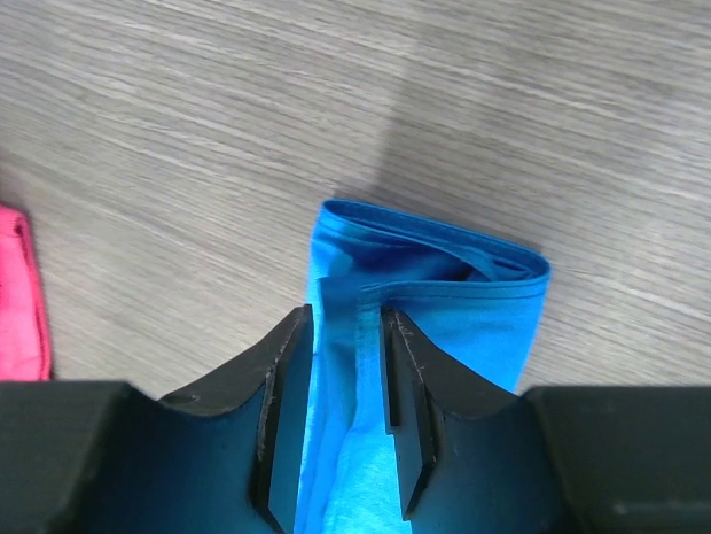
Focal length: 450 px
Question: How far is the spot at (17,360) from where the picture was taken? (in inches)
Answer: The spot at (17,360) sits about 10.6in away.

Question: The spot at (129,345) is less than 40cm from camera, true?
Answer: Yes

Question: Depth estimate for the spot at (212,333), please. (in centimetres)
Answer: The camera is 22.4cm from the spot at (212,333).

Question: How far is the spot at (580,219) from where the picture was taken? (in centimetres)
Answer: 15.4cm or so.

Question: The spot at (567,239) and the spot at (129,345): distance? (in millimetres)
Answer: Approximately 224mm.

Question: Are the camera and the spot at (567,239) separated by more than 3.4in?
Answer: Yes

